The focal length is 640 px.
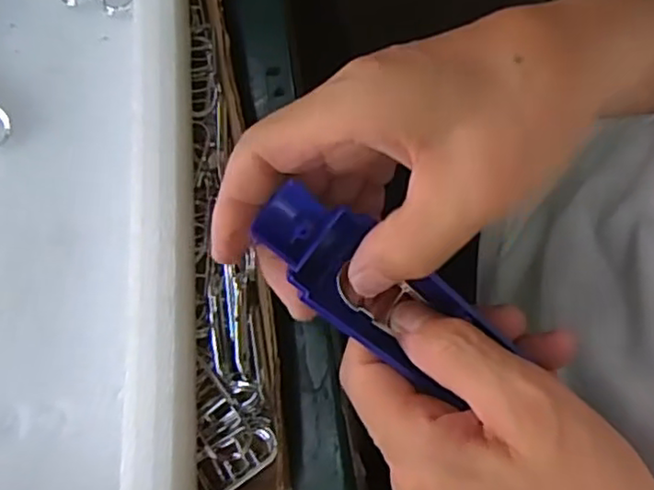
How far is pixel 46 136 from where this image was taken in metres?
0.301

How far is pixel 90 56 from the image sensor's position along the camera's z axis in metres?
0.314

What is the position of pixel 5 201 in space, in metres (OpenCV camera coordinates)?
(-0.146, -0.020, 0.293)

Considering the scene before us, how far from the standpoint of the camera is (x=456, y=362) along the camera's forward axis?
0.231m

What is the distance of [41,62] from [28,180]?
6.2 cm

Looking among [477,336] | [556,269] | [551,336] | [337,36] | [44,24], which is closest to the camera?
[477,336]

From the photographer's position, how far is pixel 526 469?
0.696ft

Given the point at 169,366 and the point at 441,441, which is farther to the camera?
the point at 169,366

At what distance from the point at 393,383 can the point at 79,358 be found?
135 millimetres

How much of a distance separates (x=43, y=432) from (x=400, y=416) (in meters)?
0.147

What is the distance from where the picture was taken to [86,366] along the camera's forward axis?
276 mm

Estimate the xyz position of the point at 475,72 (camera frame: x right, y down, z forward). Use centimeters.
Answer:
(4.7, -5.5, 20.3)

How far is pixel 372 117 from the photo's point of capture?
0.208 m

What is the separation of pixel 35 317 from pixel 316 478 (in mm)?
149

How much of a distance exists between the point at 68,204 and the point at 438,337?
0.583ft

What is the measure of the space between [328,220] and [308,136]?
0.035 m

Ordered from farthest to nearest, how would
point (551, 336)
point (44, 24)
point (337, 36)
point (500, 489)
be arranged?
1. point (337, 36)
2. point (44, 24)
3. point (551, 336)
4. point (500, 489)

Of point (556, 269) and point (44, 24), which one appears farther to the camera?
point (556, 269)

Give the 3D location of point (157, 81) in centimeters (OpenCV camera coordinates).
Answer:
(-7.5, -7.3, 28.5)

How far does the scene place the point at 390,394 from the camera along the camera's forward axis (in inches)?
9.43

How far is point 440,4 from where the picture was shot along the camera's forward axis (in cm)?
80.4

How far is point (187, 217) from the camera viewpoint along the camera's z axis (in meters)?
0.269

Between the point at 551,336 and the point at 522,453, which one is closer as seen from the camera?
the point at 522,453
